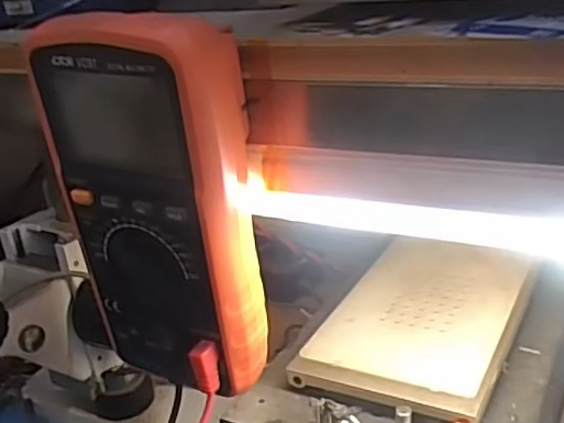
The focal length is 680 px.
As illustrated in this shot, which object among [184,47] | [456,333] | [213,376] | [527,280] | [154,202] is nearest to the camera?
[184,47]

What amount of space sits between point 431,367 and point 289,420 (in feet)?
0.277

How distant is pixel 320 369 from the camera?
38.5 centimetres

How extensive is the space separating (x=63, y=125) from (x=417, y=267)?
0.279 metres

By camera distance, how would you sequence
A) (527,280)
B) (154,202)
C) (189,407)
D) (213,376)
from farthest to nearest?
(189,407) > (527,280) > (213,376) > (154,202)

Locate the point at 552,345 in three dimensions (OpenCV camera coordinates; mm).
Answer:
(167, 83, 415)

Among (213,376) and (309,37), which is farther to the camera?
(213,376)

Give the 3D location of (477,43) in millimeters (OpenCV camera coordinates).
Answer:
(69, -60, 238)

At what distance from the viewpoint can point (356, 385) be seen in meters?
0.368

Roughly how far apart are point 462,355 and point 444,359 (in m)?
0.011

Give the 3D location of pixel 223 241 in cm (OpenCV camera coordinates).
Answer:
(-2.5, 1.3, 28.8)

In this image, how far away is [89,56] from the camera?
0.264m

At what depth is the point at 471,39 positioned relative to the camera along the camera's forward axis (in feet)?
0.782

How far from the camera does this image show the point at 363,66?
261 mm

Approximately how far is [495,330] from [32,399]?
0.346 meters

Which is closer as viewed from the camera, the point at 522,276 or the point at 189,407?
the point at 522,276

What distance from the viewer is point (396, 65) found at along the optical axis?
254 mm

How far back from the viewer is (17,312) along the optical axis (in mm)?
375

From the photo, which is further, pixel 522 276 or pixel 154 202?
pixel 522 276

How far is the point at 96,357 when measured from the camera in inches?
17.05

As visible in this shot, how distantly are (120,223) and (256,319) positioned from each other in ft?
0.251

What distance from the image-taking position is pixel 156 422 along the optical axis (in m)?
0.491

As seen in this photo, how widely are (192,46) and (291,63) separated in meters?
0.045
